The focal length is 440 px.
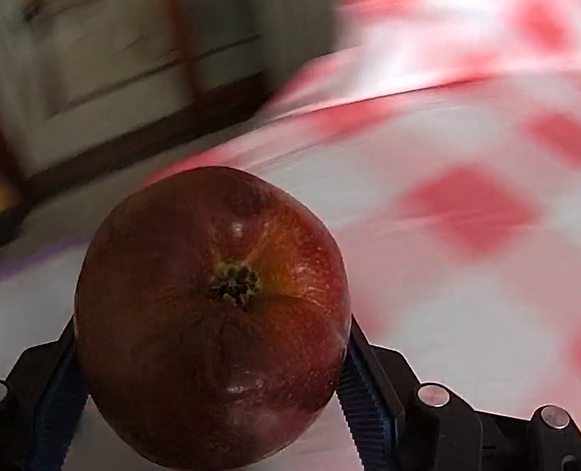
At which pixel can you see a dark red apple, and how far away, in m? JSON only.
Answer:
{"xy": [214, 318], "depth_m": 0.074}

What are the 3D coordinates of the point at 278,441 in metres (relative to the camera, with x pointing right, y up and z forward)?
(-0.001, -0.042, 0.083)

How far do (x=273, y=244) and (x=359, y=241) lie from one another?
12.4 cm

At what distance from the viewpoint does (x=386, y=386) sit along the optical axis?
85 millimetres

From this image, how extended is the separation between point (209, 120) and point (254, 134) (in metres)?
1.448

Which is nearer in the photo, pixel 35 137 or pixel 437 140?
pixel 437 140

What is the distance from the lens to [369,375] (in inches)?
3.50

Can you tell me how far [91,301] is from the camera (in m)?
0.077

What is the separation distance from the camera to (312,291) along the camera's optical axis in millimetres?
85

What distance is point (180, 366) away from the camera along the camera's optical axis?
0.235ft

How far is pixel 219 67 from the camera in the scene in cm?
158.2

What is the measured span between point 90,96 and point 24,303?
1895 mm

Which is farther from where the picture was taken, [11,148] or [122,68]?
[122,68]

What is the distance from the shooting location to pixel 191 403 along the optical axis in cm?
7.2

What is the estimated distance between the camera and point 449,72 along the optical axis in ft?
0.924

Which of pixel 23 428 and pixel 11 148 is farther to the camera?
pixel 11 148

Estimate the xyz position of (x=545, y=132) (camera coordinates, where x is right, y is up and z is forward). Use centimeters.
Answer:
(17.3, 6.3, 25.1)

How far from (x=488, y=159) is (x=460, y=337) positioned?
121mm
